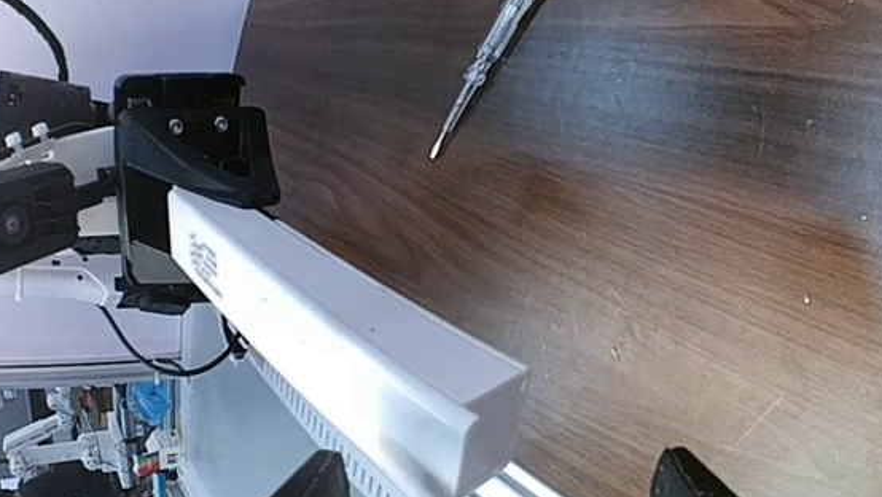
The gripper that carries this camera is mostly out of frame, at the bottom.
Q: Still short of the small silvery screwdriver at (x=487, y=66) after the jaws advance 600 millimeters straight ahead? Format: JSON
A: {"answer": false}
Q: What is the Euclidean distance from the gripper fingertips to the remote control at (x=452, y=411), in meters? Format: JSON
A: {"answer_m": 0.018}
